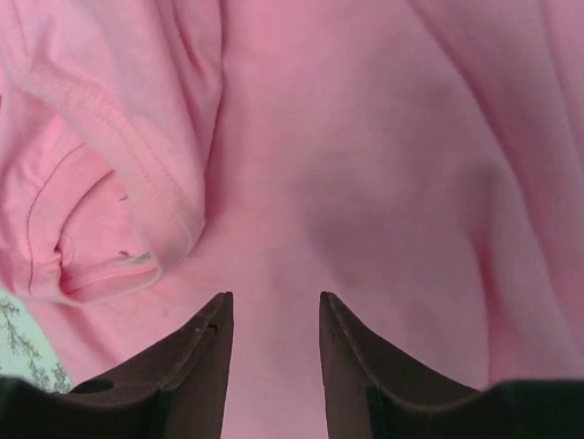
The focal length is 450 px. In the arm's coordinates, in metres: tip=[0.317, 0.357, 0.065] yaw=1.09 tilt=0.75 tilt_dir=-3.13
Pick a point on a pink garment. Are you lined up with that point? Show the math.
Pink garment: at (412, 138)
Where the gripper would land, going straight down: (318, 268)
Offset right in the image ≈ 0.035 m
Offset up in the image ≈ 0.053 m
Image right, in the arm's axes = (cos(yaw), sin(yaw)) = (cos(1.09), sin(1.09)) = (0.462, 0.887)
Image up, in the arm's axes = (-sin(yaw), cos(yaw)) = (-0.887, 0.462)
Move = offset right × image right + offset up × image up = 0.035 × (0.462, 0.887) + 0.053 × (-0.887, 0.462) = (-0.031, 0.056) m
Goal = tip + move = (0.317, 0.357) + (-0.031, 0.056) = (0.286, 0.413) m
Distance to move = √((-0.031)² + 0.056²) = 0.064 m
Lined up (within 0.02 m)? 0.064 ≥ 0.02, so no
